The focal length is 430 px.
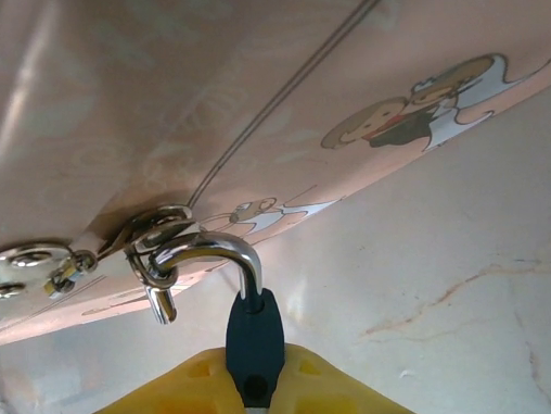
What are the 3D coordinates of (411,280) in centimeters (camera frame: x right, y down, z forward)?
(3.1, 1.7, 10.0)

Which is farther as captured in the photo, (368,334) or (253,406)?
(368,334)

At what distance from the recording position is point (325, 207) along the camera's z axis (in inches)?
4.40

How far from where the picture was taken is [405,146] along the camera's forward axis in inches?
3.32

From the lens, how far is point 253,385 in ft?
0.26

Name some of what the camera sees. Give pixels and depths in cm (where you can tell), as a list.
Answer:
- pink picture tin (230, 83)
- metal hasp ring (146, 235)
- silvery shackle (215, 248): 7.5 cm
- padlock (255, 338): 8.3 cm

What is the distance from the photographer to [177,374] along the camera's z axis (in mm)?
78

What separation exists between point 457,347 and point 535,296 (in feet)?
0.07

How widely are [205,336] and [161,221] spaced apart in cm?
9.8

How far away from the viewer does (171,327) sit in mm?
172

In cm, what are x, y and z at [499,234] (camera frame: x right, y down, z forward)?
(4.4, 0.5, 8.7)

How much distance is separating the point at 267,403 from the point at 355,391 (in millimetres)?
17

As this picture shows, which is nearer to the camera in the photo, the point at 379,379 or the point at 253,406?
the point at 253,406

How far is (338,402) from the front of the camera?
0.236ft

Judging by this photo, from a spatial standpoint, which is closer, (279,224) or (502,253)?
(502,253)

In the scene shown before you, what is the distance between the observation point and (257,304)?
85 mm

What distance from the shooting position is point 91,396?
23.8 cm

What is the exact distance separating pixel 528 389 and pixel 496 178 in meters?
0.04
